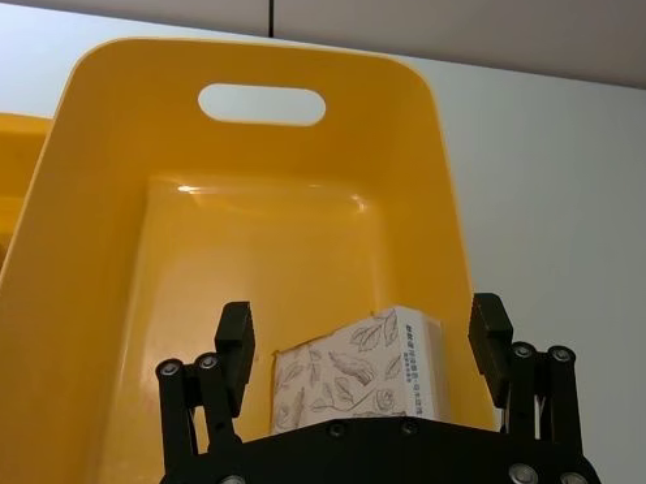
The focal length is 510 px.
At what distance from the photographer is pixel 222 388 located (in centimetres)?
14.6

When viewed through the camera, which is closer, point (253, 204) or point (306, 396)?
point (306, 396)

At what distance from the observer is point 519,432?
0.128m

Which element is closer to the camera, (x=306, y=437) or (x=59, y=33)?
(x=306, y=437)

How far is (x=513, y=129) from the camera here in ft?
1.552

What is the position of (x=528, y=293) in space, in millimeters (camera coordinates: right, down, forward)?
(158, 40, 386)

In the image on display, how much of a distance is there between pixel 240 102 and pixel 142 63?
13.5cm

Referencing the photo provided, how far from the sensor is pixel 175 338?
327mm

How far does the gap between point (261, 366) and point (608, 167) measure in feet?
1.221

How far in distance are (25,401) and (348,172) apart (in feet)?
0.831

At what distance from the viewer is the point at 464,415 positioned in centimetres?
23.6

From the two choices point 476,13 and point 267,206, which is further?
point 476,13

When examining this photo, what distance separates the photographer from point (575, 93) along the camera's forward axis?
0.514 m

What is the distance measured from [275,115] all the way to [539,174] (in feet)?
0.783

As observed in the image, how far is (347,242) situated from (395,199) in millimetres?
48

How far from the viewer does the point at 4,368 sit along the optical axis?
212mm

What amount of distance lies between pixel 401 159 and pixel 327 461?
263 mm

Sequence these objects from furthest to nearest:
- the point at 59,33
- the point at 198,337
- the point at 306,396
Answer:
the point at 59,33, the point at 198,337, the point at 306,396

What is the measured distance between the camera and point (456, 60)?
514 mm

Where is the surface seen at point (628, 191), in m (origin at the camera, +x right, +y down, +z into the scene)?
(0.283, -0.047, 0.458)

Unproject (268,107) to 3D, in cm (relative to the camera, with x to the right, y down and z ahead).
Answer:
(-4.5, -11.3, 43.5)

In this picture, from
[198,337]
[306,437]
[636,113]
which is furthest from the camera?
[636,113]

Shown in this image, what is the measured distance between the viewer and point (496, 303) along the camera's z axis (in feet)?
0.555
